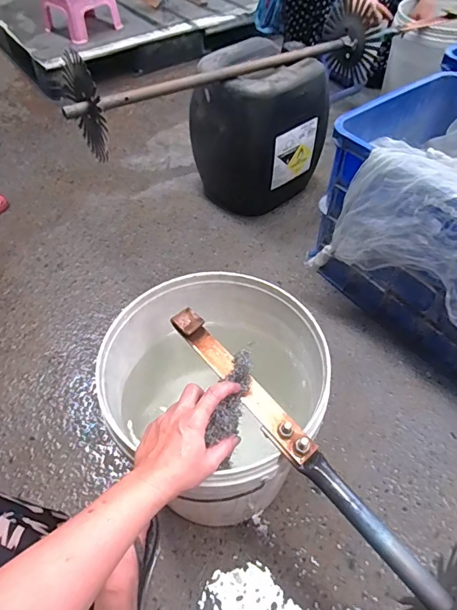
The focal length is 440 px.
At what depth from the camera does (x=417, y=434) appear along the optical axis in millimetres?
866

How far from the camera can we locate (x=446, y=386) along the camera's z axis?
0.926 m

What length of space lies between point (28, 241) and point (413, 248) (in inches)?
40.03

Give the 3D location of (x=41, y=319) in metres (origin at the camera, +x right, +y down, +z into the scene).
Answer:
(-0.456, 0.034, 1.060)

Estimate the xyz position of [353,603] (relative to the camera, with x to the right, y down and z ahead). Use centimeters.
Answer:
(19.9, 47.5, 69.4)

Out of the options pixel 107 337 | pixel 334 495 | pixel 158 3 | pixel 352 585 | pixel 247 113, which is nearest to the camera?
pixel 334 495

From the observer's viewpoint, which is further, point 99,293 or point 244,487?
point 99,293

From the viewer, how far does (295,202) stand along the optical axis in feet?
4.385

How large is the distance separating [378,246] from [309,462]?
1.682ft

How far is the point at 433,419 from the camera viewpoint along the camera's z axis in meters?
0.884

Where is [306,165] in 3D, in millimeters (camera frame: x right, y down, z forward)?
(227, -405, 1264)

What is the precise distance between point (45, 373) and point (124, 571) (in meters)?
0.471

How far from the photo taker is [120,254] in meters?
1.201

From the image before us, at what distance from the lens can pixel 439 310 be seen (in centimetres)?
88.3

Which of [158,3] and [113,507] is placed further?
[158,3]

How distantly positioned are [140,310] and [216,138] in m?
0.703

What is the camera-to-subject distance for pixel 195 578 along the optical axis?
71.7 centimetres

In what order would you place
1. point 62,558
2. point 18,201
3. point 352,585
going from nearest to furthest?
point 62,558
point 352,585
point 18,201

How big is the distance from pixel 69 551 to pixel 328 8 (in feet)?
4.929

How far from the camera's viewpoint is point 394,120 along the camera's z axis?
103.2cm

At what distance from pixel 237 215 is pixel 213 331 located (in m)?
0.630

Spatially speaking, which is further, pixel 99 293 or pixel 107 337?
pixel 99 293

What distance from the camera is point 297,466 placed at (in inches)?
18.85
